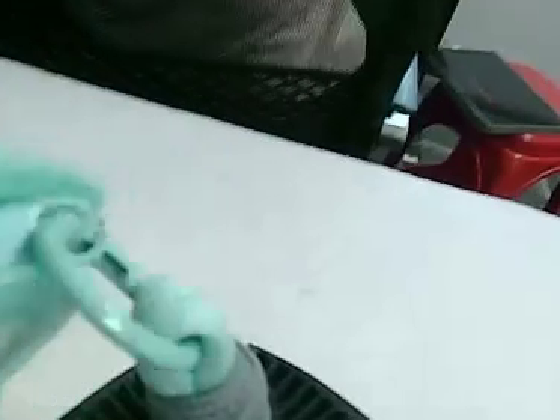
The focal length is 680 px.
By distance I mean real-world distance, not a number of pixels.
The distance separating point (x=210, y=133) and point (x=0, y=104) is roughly 13 centimeters.
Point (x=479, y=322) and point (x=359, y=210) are 10 centimeters apart.
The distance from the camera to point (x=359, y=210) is 42 centimeters.
